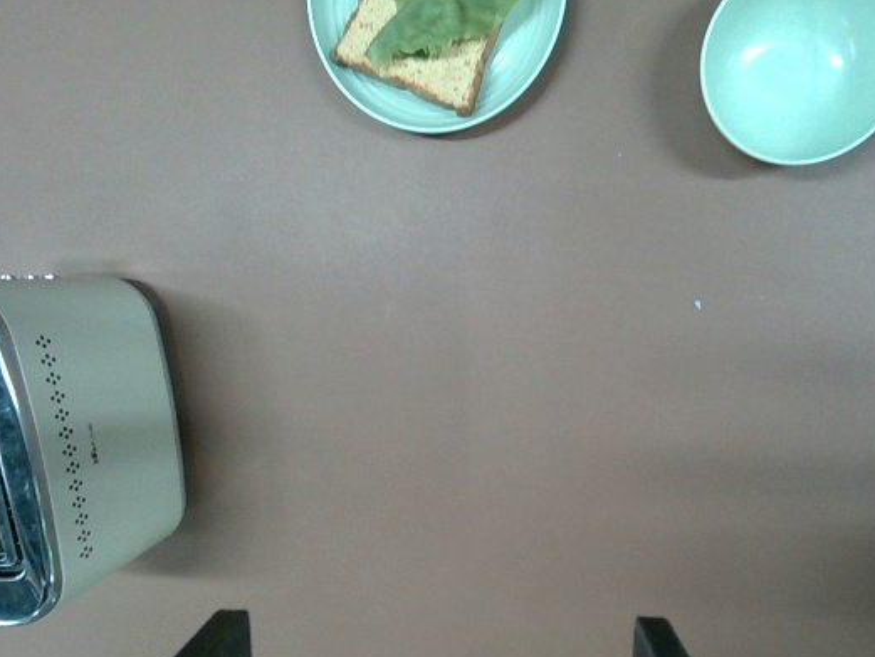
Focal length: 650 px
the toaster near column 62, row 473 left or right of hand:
Left.
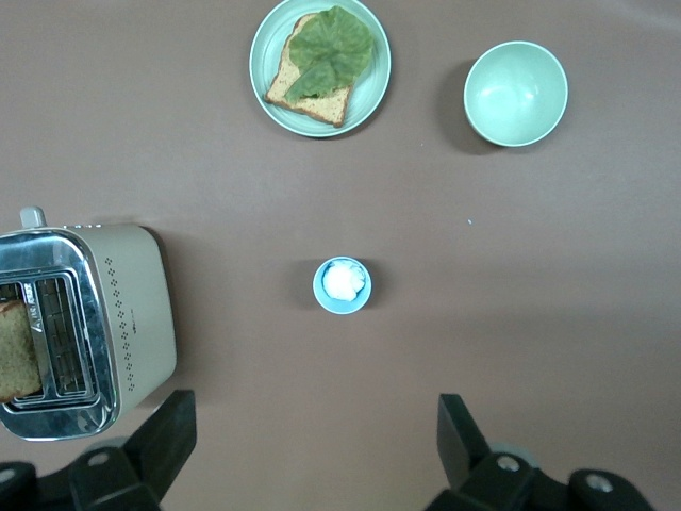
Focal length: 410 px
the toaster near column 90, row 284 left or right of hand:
Left.
